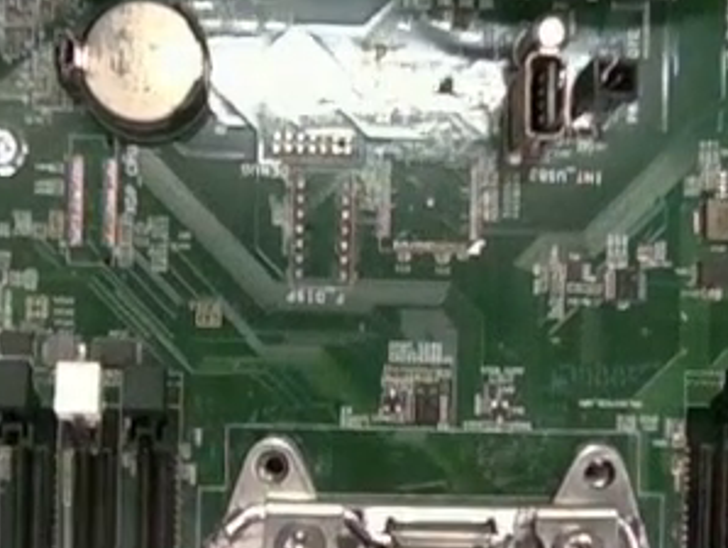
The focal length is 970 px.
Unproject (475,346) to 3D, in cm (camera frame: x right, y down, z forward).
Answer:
(1.9, 1.3, 16.6)

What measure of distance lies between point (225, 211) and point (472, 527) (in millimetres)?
67

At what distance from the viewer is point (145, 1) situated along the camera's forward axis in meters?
0.165

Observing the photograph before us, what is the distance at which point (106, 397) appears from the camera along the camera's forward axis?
0.150 meters

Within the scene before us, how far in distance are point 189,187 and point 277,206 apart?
15mm

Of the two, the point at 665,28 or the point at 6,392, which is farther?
the point at 665,28

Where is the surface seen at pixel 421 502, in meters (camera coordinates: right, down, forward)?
(0.010, 0.038, 0.159)

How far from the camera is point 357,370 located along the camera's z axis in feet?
0.539

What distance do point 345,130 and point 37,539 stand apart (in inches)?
3.37

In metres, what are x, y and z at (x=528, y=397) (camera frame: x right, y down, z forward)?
(0.028, 0.021, 0.166)

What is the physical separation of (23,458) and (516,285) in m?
0.087

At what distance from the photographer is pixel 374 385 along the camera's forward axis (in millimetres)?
164

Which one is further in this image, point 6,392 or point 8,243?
point 8,243

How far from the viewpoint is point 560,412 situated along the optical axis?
16.6 centimetres

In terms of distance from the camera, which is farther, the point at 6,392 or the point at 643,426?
the point at 643,426

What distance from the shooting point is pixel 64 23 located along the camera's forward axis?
168 millimetres

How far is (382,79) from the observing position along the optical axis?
0.171m

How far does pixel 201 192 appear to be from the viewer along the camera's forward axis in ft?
0.546

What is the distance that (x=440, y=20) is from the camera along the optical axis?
173mm

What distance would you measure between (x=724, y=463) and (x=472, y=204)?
2.43 inches

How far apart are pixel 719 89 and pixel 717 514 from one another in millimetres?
74
